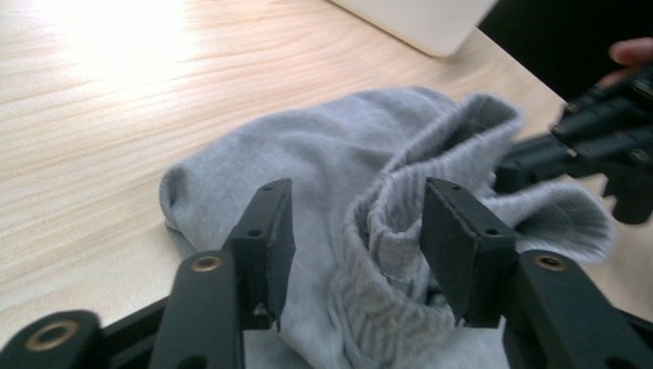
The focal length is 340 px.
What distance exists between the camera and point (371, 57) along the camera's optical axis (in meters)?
0.32

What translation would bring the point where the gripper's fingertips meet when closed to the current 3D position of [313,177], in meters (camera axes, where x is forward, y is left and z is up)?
(0.057, 0.016, 0.011)

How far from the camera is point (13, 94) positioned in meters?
0.18

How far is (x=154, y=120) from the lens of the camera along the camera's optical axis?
0.661 feet

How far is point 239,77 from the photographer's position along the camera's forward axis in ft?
0.81

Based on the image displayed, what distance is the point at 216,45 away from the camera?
0.847 ft

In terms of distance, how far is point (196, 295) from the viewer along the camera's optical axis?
61 millimetres

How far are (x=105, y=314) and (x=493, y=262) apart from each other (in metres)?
0.15

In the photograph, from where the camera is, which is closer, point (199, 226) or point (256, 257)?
point (256, 257)

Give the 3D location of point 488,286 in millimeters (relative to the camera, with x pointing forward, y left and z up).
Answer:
(72, -35, -22)

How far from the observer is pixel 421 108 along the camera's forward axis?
0.23 metres

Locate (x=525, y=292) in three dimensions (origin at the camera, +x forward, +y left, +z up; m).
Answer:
(0.062, -0.037, -0.020)

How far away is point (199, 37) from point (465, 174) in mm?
221

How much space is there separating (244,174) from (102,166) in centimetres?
7.9

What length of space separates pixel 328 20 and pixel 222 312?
0.34m

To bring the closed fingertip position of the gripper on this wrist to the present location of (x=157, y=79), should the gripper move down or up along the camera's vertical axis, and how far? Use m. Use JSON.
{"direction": "up", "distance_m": 0.077}

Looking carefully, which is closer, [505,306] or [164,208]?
[505,306]

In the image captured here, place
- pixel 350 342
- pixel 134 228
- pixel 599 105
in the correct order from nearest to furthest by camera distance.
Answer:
1. pixel 350 342
2. pixel 134 228
3. pixel 599 105

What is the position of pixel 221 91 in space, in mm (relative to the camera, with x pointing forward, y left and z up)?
(233, 74, 65)

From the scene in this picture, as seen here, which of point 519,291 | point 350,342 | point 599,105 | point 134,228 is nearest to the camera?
point 519,291

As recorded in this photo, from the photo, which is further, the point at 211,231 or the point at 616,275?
the point at 616,275

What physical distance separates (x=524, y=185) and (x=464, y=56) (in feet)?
0.85

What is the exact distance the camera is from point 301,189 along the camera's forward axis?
0.17 m

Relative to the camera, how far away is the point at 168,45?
24.1 cm

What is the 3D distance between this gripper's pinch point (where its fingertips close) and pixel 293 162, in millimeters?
68

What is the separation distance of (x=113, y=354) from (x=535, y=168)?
0.21 m

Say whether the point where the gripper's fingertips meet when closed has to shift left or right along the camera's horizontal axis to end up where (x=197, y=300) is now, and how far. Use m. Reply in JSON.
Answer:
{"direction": "left", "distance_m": 0.033}
